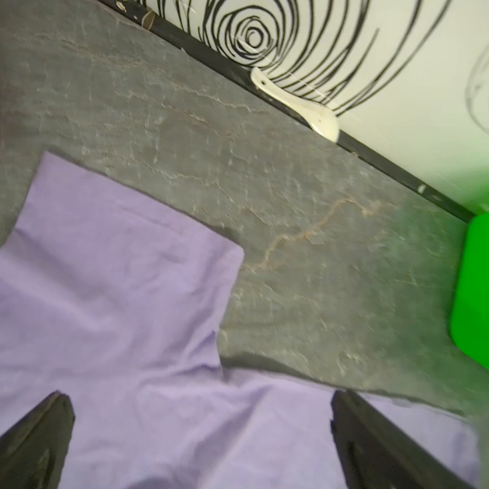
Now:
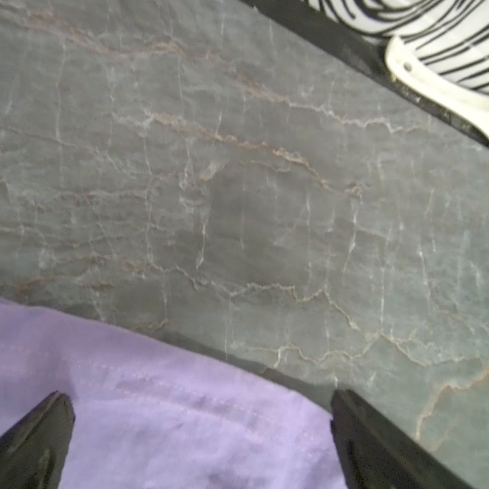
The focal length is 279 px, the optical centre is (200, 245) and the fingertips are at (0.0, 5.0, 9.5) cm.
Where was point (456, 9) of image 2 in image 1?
[278, 55]
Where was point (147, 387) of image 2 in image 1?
[131, 210]
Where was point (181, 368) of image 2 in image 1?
[147, 205]
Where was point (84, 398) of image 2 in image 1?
[103, 210]
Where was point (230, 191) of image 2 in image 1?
[169, 131]
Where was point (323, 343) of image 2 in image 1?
[216, 206]
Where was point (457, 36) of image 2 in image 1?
[283, 69]
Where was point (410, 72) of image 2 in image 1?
[265, 85]
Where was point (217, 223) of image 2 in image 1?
[163, 144]
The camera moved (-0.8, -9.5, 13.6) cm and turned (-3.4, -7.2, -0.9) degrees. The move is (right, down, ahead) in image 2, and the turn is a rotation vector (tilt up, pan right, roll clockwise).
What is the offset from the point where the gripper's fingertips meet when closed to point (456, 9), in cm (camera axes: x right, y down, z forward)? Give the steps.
Match in image 1: (278, 55)
Lens distortion: small
Corrected for the turn = (278, 55) rotated by (3.4, 7.2, 0.9) degrees = (325, 22)
Disparity in x = 325 - 456 = -131 px
Pixels from centre = 325 - 200 = 125 px
Depth = (focal length * move right - pixels from centre * move ahead) / disparity = (279 * (-0.8) - 125 * 13.6) / (-131) = (-223.2 - 1700) / (-131) = -1923.2 / (-131) = 14.7 cm
Right of the camera ~ 13.5 cm
Down from the camera ~ -11.7 cm
Offset = (right, down, depth) - fingertips = (13.5, -11.7, 14.7) - (0.0, 5.0, 9.5) = (13.5, -16.7, 5.2) cm
Would closing now pinch that exact spot? no
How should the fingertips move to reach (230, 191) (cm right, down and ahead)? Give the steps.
Match in image 1: (169, 131)
Lens distortion: small, but non-square pixels can throw off triangulation
Depth by eye ~ 12.3 cm
Right of the camera ~ 1.3 cm
Down from the camera ~ -2.2 cm
Offset = (right, down, depth) - fingertips = (1.3, -2.2, 12.3) - (0.0, 5.0, 9.5) = (1.3, -7.2, 2.8) cm
Would closing now pinch that exact spot? no
